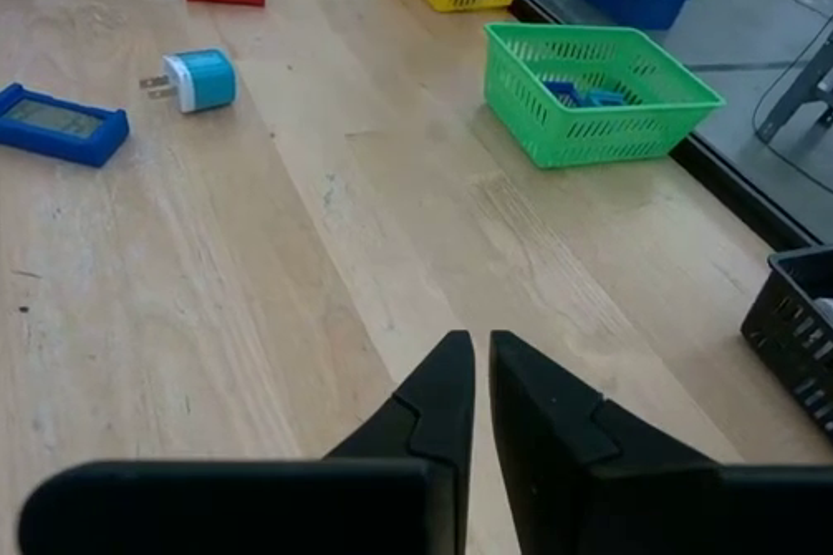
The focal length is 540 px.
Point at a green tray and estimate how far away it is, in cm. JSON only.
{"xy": [606, 58], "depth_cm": 44.9}
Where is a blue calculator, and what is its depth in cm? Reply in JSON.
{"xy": [68, 131], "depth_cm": 28.0}
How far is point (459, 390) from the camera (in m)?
0.08
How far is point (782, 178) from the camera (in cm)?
215.3
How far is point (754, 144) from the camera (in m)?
2.29
